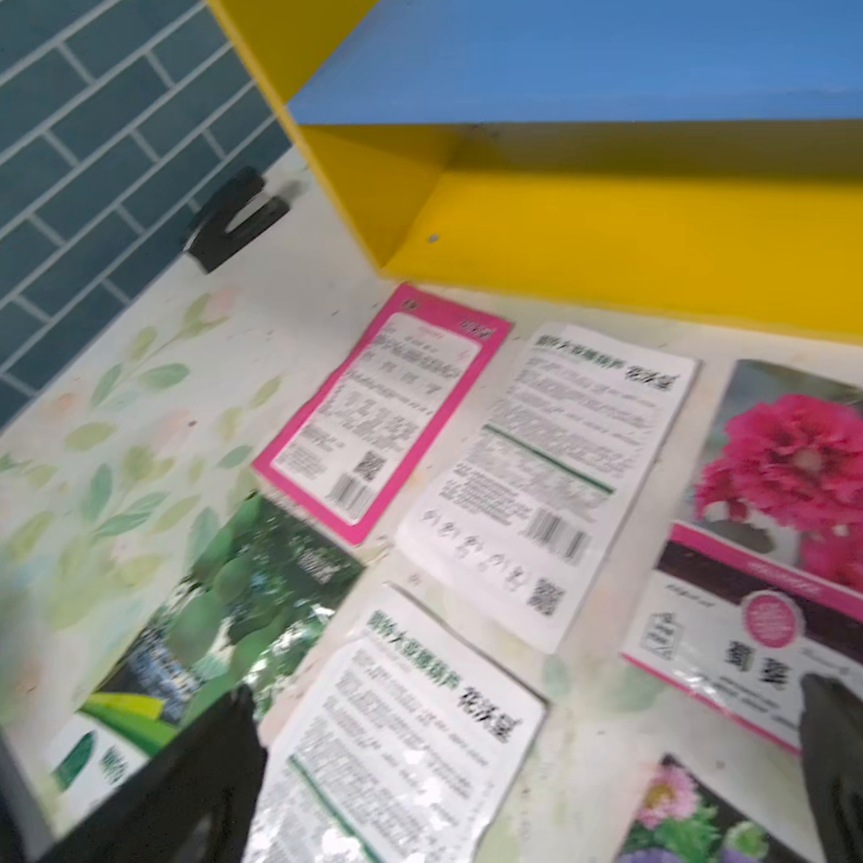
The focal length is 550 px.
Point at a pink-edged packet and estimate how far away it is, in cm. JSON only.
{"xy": [341, 460], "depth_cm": 37.4}
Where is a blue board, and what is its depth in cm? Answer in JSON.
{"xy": [770, 2], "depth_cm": 26.0}
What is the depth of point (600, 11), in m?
0.301
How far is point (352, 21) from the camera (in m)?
0.377
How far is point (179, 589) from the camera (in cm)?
35.8
